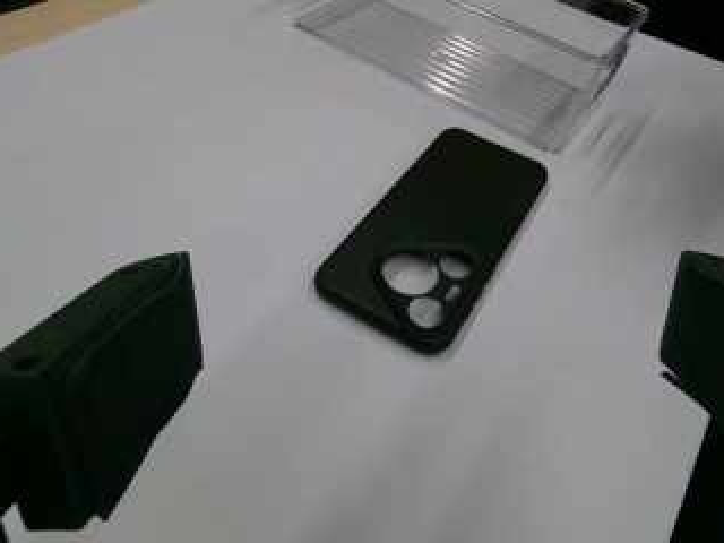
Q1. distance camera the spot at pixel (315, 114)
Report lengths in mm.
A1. 350mm

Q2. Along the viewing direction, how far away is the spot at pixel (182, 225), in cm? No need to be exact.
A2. 28cm

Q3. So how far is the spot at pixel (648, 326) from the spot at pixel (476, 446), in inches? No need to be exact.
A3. 5in

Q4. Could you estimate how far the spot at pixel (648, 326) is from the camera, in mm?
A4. 254mm

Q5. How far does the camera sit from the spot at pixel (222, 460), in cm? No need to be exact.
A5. 21cm

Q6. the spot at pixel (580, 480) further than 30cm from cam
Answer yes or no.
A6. no

